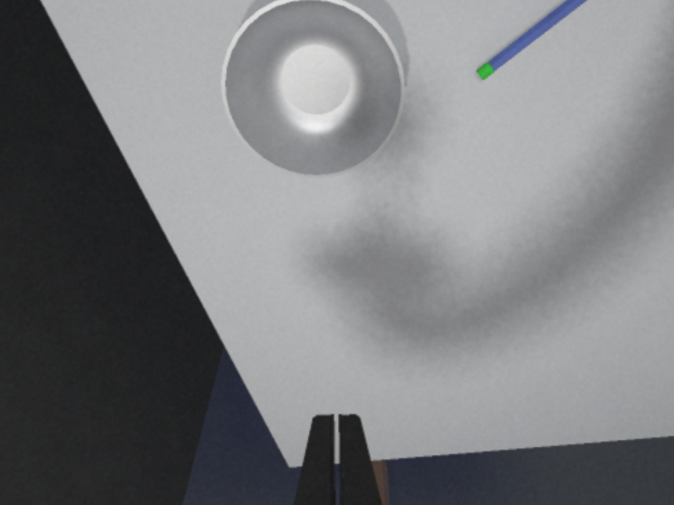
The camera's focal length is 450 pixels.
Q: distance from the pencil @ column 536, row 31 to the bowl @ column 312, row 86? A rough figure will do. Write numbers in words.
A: one hundred seventy-eight millimetres
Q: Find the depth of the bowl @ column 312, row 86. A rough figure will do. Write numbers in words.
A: three hundred seventy-seven millimetres
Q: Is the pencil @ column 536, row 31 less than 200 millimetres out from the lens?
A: no
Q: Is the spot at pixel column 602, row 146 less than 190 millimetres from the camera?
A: no
